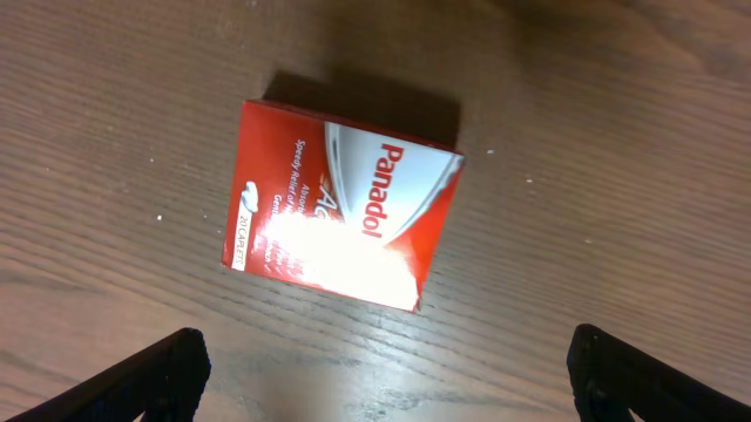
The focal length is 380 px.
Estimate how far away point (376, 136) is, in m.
0.140
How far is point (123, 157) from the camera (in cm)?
17.8
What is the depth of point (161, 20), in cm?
16.0
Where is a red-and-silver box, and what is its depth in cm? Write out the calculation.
Position in the image: (345, 183)
Edges: (234, 181), (440, 230)
Size in the image = √((440 - 234)² + (230 - 181)²) = 212 px
Actual size ≈ 8.2 cm
Distance from the camera = focal length · actual size / size in the image = 380 · 8.2 / 212 = 14.7 cm
